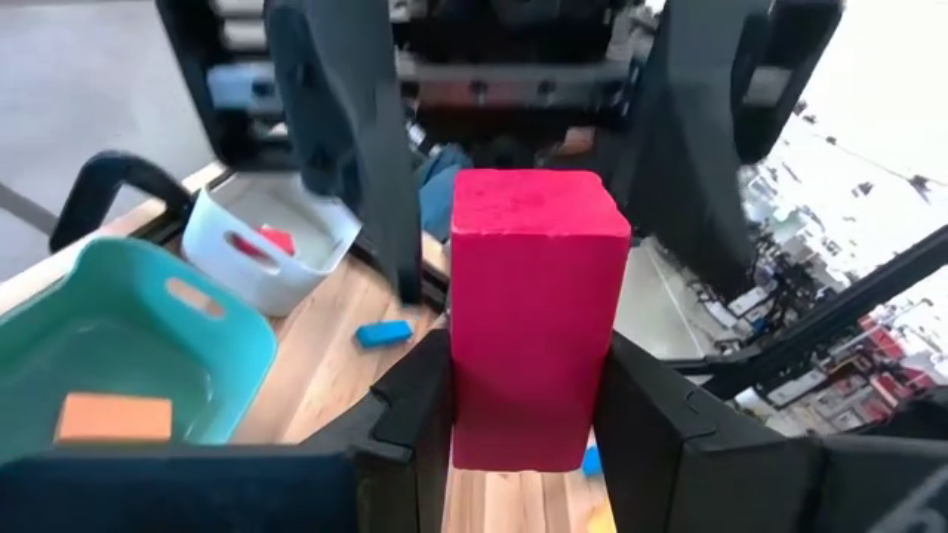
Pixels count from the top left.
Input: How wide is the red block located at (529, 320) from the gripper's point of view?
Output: Approximately 1.1 in
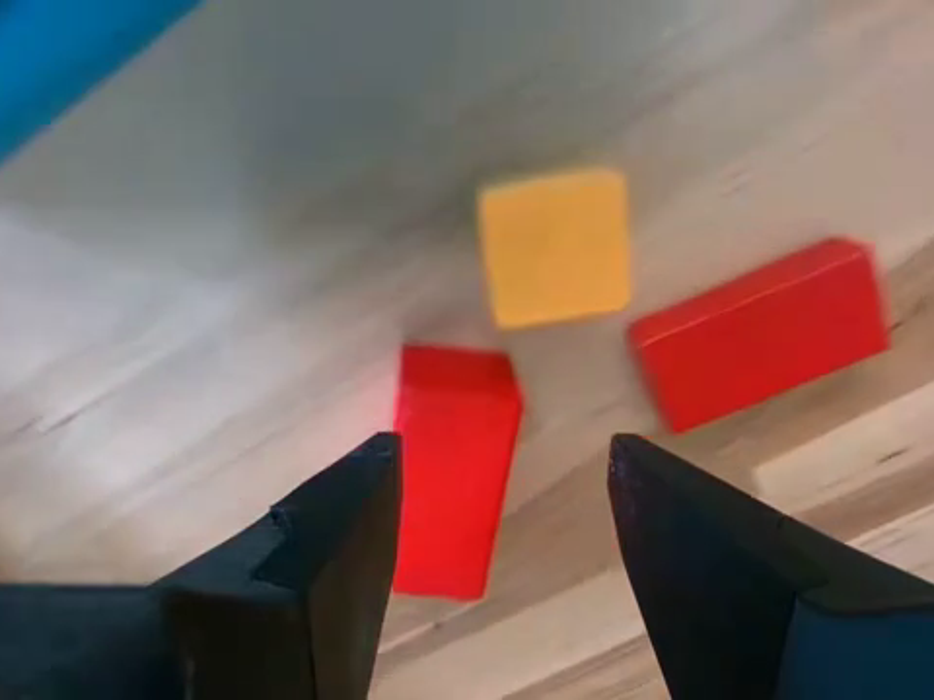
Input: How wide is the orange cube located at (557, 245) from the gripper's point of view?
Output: Approximately 1.2 in
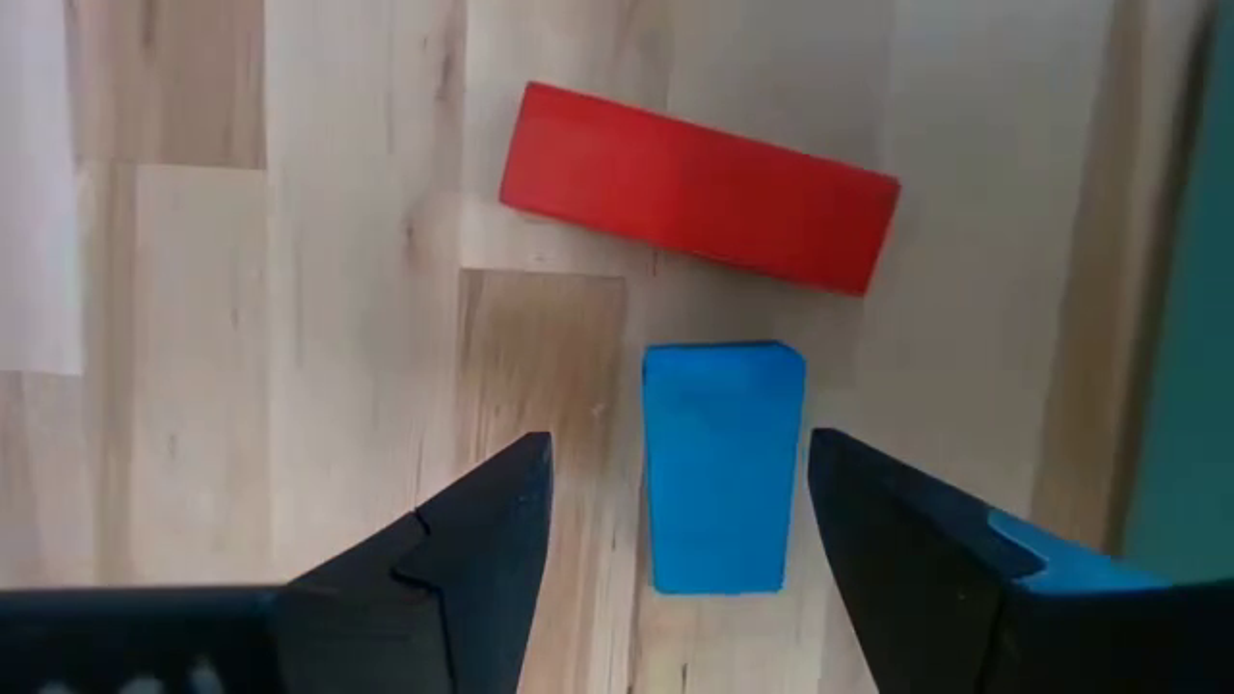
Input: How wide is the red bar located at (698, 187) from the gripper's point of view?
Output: Approximately 0.9 in
